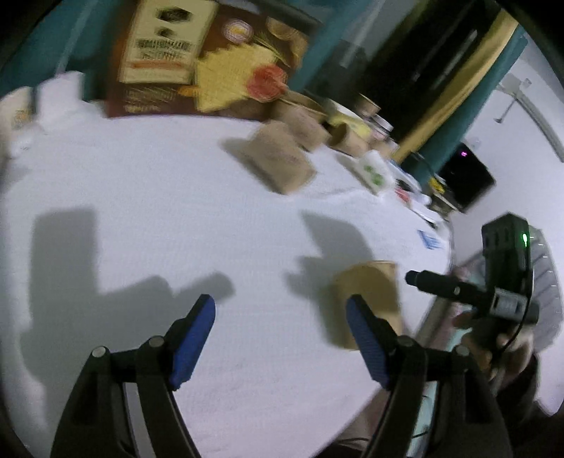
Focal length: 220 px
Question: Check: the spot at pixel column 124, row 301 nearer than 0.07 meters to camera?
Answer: no

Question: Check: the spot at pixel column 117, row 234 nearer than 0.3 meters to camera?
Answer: yes

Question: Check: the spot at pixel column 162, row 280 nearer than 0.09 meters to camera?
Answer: no

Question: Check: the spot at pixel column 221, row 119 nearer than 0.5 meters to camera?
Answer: yes

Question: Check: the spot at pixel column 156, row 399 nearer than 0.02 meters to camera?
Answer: no

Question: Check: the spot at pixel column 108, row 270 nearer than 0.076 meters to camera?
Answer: no

